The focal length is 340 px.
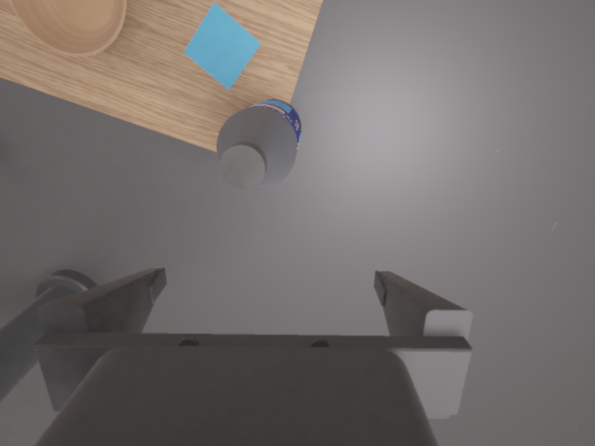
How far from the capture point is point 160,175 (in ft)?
1.45

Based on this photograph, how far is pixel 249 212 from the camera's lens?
45.7cm

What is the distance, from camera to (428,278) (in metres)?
0.48

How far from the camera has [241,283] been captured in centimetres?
50.1

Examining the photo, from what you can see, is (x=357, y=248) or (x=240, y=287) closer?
(x=357, y=248)

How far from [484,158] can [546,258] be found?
0.17m

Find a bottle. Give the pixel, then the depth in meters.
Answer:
(265,134), 0.253 meters

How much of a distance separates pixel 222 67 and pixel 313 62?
10.2 cm

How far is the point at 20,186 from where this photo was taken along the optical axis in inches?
17.98

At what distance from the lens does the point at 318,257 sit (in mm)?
479

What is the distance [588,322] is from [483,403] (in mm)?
205

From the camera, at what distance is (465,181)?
16.91 inches

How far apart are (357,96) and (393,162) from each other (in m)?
0.09

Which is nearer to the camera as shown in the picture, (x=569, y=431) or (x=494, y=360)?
(x=494, y=360)

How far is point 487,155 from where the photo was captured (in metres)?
0.42

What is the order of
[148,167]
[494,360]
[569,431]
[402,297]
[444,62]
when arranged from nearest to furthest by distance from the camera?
1. [402,297]
2. [444,62]
3. [148,167]
4. [494,360]
5. [569,431]

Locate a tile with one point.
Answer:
(221, 46)

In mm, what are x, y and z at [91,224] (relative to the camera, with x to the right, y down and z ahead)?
(-283, 2, 474)

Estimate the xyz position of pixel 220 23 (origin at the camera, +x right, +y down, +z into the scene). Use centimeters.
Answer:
(-8.2, -21.5, 37.1)
